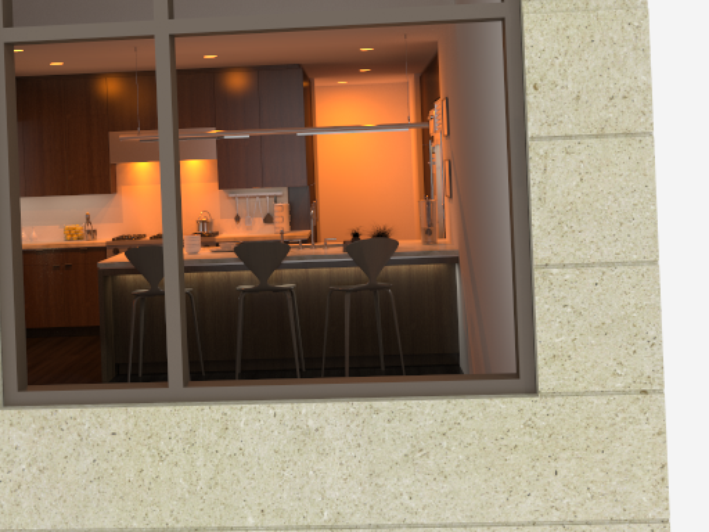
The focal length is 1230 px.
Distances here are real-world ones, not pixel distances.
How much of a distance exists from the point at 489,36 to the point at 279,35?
3.18m

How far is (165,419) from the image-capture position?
5.30 meters

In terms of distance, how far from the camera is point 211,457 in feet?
17.4

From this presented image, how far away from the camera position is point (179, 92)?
12058 mm

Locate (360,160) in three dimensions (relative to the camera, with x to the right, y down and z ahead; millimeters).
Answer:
(82, -1375, 15933)

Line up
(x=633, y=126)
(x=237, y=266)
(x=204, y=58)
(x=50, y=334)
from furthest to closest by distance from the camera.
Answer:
(x=50, y=334) → (x=204, y=58) → (x=237, y=266) → (x=633, y=126)

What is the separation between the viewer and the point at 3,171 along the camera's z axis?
531 centimetres

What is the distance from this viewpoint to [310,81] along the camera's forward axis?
46.8ft

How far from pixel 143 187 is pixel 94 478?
7393mm

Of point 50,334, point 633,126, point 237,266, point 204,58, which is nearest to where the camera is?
point 633,126

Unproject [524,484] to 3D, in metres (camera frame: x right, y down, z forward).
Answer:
(0.70, 0.91, 5.29)

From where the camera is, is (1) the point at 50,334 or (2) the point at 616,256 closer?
(2) the point at 616,256

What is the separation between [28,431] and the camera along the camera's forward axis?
17.5 feet

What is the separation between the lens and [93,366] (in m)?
10.1

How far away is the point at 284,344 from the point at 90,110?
3915 millimetres

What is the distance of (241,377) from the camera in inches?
369

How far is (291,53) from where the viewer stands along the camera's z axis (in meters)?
10.9

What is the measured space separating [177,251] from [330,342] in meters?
4.33

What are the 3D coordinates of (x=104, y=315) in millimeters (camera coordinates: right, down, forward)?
(-1889, 373, 9255)

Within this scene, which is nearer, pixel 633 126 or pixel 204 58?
pixel 633 126

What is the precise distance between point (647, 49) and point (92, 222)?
834cm

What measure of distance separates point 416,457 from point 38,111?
314 inches

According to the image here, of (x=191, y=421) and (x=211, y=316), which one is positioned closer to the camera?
(x=191, y=421)
